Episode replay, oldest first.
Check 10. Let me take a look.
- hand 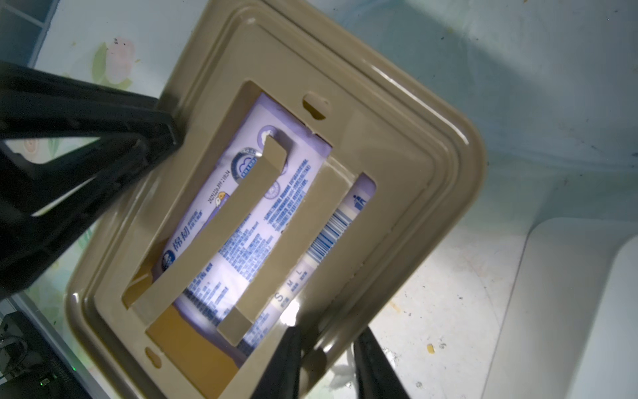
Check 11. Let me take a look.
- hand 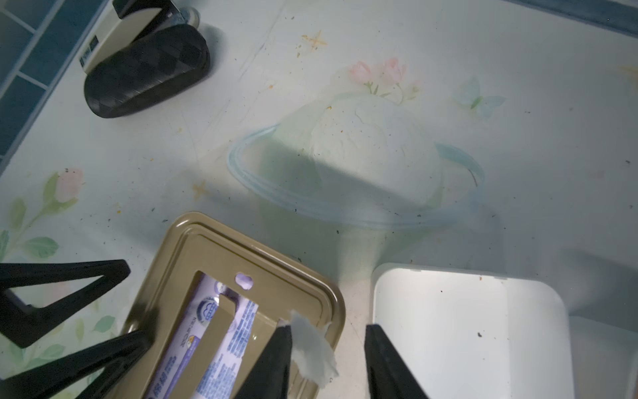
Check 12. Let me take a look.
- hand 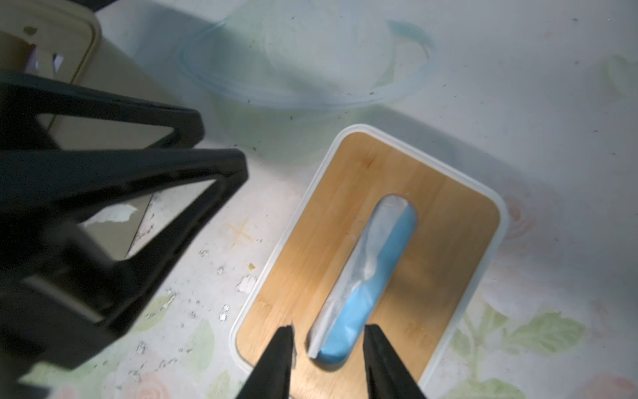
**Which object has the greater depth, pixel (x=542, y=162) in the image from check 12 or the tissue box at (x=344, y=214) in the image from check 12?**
pixel (x=542, y=162) in the image from check 12

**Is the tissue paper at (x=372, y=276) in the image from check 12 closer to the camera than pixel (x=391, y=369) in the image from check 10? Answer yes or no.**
No

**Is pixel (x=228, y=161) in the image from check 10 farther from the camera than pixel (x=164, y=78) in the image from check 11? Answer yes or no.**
No

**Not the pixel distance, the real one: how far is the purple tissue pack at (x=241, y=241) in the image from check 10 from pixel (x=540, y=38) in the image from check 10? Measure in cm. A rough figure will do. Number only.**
23

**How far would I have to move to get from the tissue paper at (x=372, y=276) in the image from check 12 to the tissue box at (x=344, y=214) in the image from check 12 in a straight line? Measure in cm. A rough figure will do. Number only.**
4

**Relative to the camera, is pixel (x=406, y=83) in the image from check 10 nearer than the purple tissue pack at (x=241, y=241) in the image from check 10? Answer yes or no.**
Yes

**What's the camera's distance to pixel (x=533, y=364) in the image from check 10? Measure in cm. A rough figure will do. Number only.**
13

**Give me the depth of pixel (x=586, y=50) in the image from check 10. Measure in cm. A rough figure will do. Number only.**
15

